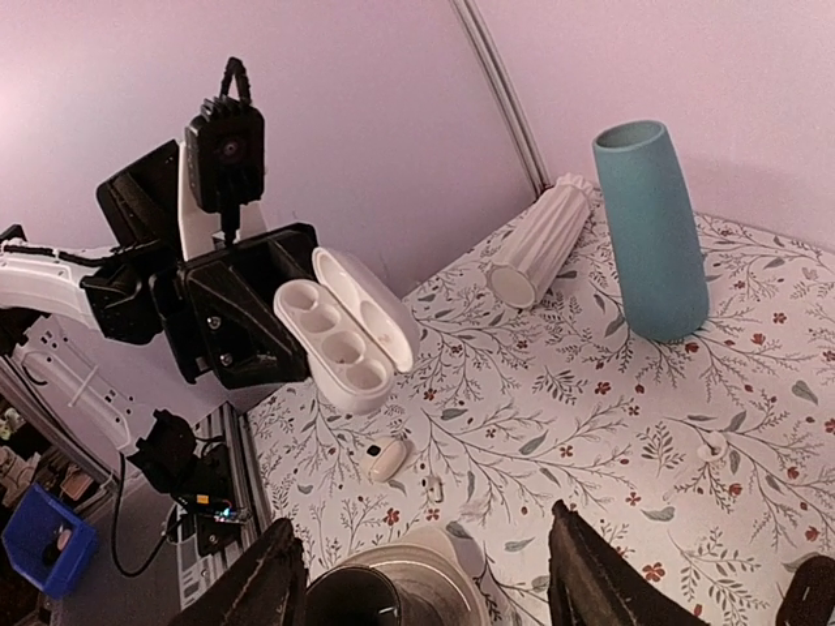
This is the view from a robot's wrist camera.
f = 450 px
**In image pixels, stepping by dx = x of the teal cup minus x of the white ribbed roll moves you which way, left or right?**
right

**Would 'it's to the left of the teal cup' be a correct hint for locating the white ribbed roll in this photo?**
yes

